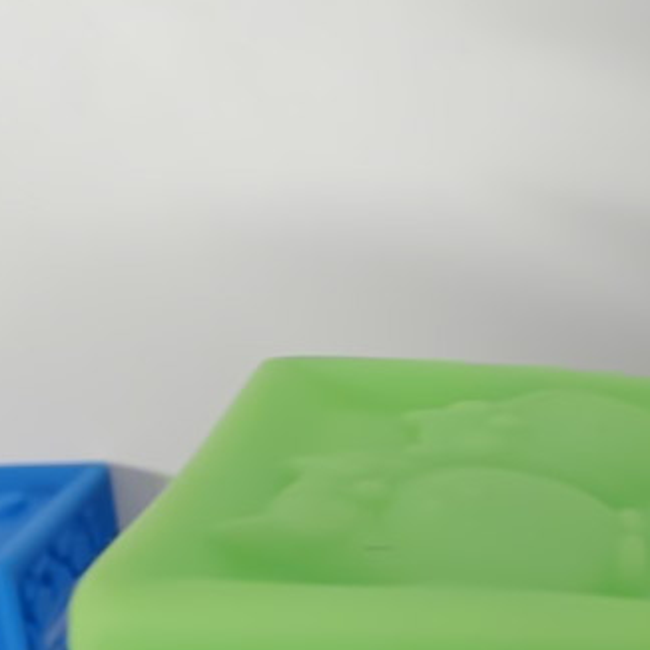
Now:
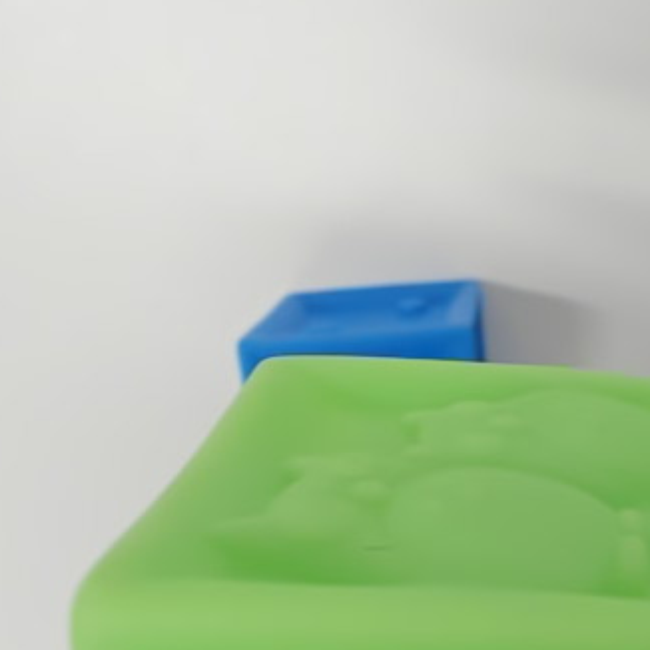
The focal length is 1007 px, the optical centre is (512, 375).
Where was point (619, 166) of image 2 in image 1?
[256, 350]
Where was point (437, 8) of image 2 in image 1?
[37, 173]
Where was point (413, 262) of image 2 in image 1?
[31, 442]
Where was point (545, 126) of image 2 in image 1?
[170, 304]
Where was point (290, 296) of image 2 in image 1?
out of view
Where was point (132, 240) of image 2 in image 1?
out of view
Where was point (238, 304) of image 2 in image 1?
out of view
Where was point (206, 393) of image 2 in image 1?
out of view
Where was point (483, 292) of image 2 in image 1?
[112, 477]
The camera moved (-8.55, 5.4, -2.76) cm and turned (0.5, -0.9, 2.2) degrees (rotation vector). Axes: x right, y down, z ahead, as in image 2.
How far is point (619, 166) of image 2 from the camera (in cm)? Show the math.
In image 1: (256, 350)
Lens distortion: small
With the camera's turn undone = (256, 350) rotated by (-0.5, 0.9, -2.2) degrees = (272, 368)
Parallax in x = 272 − 619 = -347 px
Pixels from centre = 272 − 512 = -240 px
Depth = (focal length × move right − pixels from centre × move ahead) / parallax = (1007 × (-8.55) − (-240) × (-2.76)) / (-347) = (-8609.85 − 662.4) / (-347) = -9272.25 / (-347) = 26.7 cm
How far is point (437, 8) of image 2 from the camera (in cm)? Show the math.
In image 1: (37, 173)
Lens distortion: small
With the camera's turn undone = (37, 173) rotated by (-0.5, 0.9, -2.2) degrees = (50, 201)
Parallax in x = 50 − 437 = -387 px
Pixels from centre = 50 − 512 = -462 px
Depth = (focal length × move right − pixels from centre × move ahead) / parallax = (1007 × (-8.55) − (-462) × (-2.76)) / (-387) = (-8609.85 − 1275.12) / (-387) = -9884.97 / (-387) = 25.5 cm
